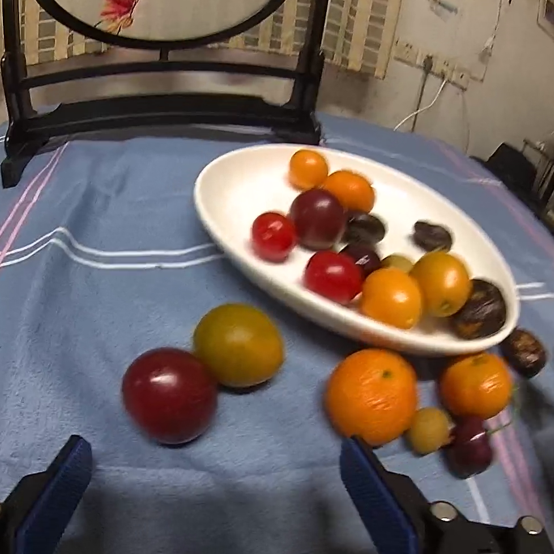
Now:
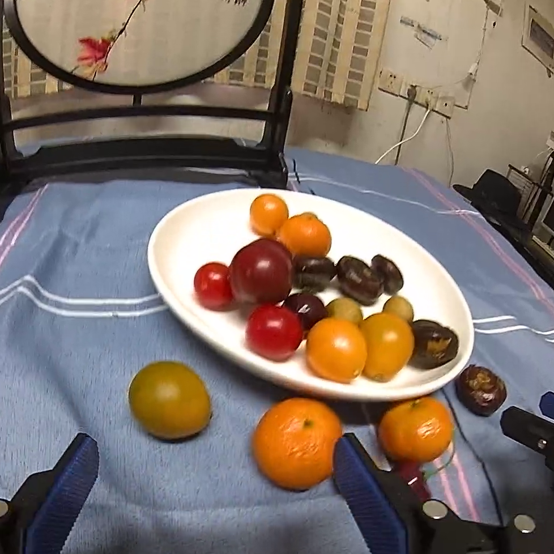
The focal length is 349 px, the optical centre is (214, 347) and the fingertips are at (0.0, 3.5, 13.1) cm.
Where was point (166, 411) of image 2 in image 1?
[238, 356]
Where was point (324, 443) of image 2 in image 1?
[402, 395]
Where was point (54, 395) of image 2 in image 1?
[96, 351]
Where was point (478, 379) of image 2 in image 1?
[522, 340]
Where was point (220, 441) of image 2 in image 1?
[288, 396]
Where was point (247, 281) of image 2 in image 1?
[307, 228]
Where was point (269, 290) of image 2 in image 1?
[328, 238]
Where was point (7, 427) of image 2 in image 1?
[40, 390]
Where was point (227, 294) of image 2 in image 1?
[284, 243]
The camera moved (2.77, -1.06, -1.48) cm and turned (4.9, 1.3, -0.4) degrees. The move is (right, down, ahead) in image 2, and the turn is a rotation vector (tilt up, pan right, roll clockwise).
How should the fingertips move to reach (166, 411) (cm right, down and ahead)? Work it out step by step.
Match in image 1: (238, 356)
Lens distortion: small
With the camera's turn undone = (238, 356) rotated by (-4.9, -1.3, 0.4) degrees = (230, 386)
Parallax in x = 230 - 166 = 64 px
Pixels from centre = 230 - 214 = 16 px
Depth = (focal length * move right - pixels from centre * move ahead) / parallax = (349 * 2.77 - 16 * (-1.48)) / 64 = (966.73 - (-23.68)) / 64 = 990.41 / 64 = 15.5 cm
Right of the camera = (x - centre x) * depth / focal length = (166 - 214) * 15.5 / 349 = -2.1 cm
Down from the camera = (y - centre y) * depth / focal length = (411 - 347) * 15.5 / 349 = 2.8 cm
Offset = (right, down, depth) - fingertips = (-2.1, 2.8, 15.5) - (0.0, 3.5, 13.1) = (-2.1, -0.7, 2.4) cm
Is that point where the fingertips would close? no
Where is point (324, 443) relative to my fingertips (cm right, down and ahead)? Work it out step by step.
Match in image 1: (402, 395)
Lens distortion: too large to triangulate
Estimated depth ≈ 14.5 cm
Right of the camera ≈ 4.8 cm
Down from the camera ≈ 4.3 cm
Offset = (right, down, depth) - fingertips = (4.8, 4.3, 14.5) - (0.0, 3.5, 13.1) = (4.8, 0.8, 1.4) cm
Is that point where the fingertips would close? maybe
